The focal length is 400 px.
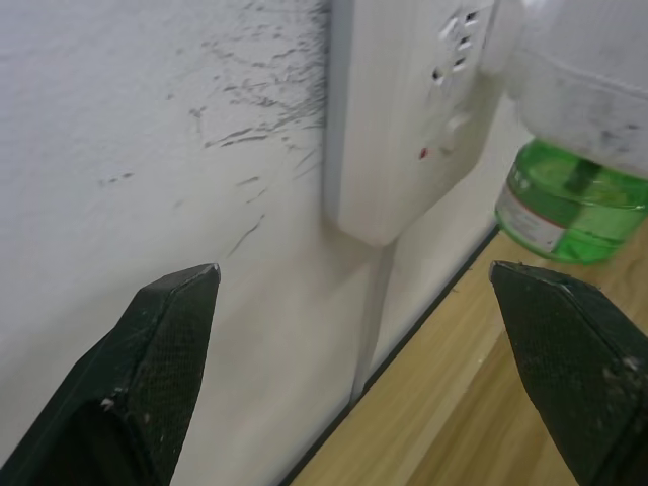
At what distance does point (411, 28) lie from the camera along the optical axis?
0.336 ft

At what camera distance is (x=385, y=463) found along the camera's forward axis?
25.0 centimetres

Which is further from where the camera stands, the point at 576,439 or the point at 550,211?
the point at 550,211

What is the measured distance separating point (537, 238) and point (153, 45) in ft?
0.423

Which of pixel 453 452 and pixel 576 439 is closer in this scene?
pixel 576 439

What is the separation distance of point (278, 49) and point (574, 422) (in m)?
0.107

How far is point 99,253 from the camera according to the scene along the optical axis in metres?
0.094

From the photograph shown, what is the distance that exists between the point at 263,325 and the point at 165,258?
2.22 inches

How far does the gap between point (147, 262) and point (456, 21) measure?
0.108m

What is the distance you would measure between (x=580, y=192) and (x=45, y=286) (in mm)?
149

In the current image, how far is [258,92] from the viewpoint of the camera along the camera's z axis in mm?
109

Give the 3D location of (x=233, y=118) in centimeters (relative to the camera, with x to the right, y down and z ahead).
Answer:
(-2.3, -3.2, 10.7)

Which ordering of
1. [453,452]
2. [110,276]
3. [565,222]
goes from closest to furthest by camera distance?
[110,276] → [565,222] → [453,452]

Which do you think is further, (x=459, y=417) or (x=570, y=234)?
(x=459, y=417)

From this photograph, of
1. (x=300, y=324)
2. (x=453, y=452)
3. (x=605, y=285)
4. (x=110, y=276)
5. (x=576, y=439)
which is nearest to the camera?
(x=576, y=439)

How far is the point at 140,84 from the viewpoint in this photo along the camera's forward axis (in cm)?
8.5

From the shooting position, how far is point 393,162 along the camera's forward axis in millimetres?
127

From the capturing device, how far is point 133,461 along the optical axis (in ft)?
0.204

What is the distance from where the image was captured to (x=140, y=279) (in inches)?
4.16

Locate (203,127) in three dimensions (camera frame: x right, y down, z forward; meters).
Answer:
(-0.029, -0.028, 0.101)

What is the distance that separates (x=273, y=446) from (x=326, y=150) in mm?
162

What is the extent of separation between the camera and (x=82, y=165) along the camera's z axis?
83 millimetres

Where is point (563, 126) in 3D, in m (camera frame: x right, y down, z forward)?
(0.070, -0.033, 0.115)
